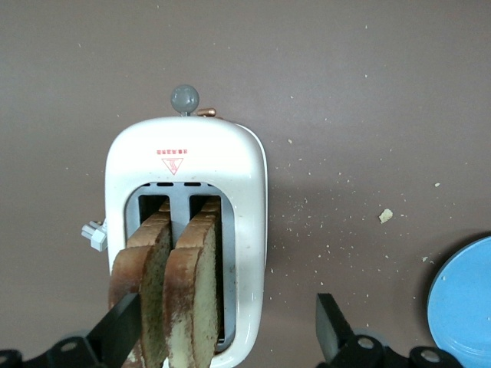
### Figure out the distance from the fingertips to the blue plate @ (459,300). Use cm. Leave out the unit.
38.2

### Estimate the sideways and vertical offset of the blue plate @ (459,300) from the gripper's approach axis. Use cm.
right 29.2, then down 10.9

